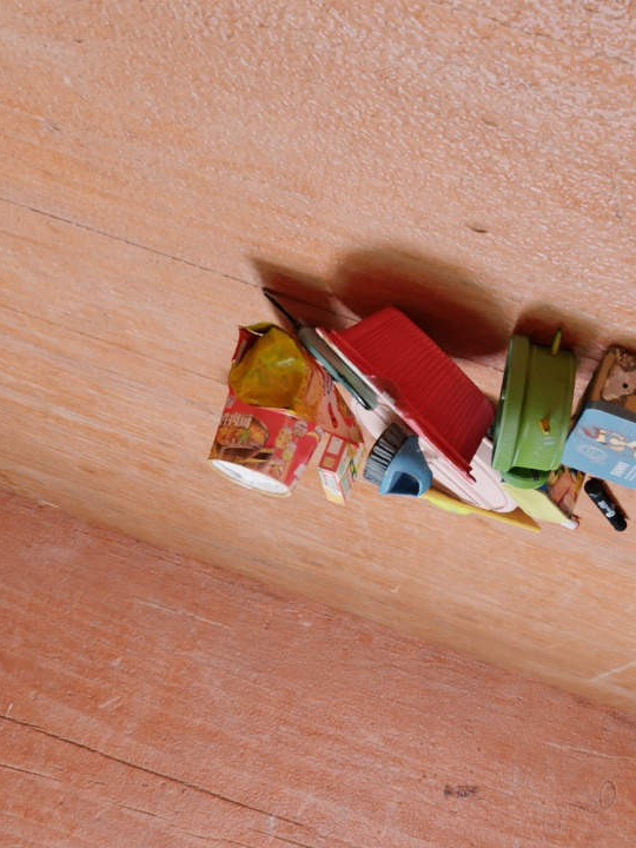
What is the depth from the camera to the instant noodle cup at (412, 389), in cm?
94.2
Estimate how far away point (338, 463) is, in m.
1.34
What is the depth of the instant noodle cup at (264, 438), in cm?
132.8
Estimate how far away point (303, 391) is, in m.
1.01
